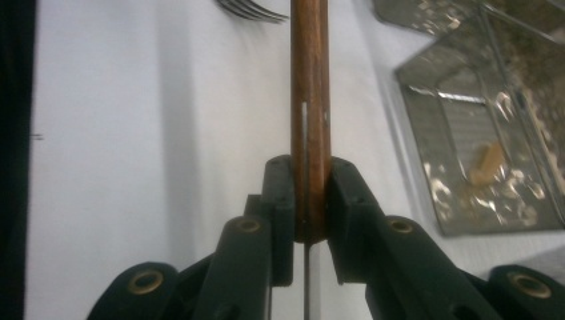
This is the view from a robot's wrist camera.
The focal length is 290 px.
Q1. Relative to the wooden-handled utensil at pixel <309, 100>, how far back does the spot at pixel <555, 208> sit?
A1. 0.072 metres.

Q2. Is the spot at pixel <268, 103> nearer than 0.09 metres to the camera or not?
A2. Nope.

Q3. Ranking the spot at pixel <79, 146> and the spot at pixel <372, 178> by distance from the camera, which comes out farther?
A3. The spot at pixel <372, 178>.

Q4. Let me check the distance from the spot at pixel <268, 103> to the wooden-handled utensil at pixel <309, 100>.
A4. 0.095 metres.

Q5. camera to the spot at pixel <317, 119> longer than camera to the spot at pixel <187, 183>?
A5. Nope.

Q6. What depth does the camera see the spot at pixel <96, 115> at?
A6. 0.133 metres.

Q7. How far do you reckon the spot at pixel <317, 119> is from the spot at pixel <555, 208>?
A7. 0.165 metres.

